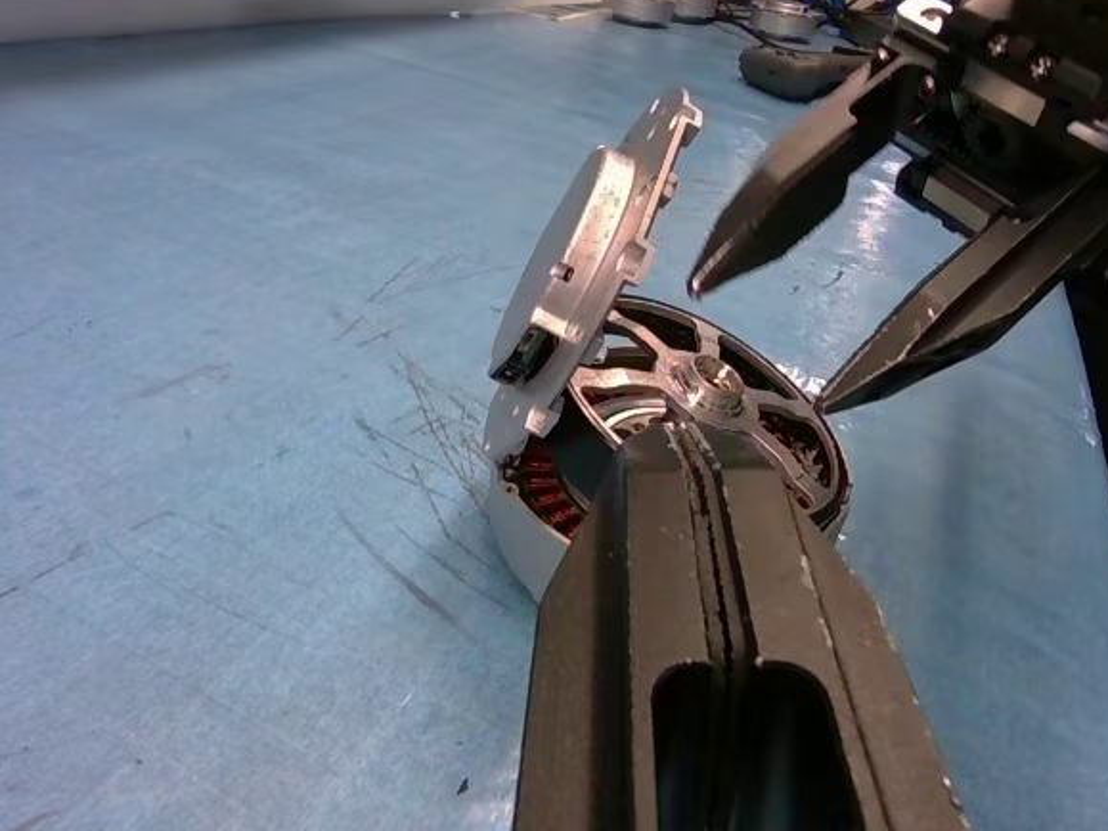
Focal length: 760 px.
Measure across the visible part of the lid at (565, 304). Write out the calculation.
True span ≈ 8.5 cm
Endpoints: (485, 446), (686, 94)
Span in the image = √((686 - 485)² + (446 - 94)²) = 405 px
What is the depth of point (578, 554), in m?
0.08
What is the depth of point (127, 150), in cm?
38.4
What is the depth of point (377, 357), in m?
0.27
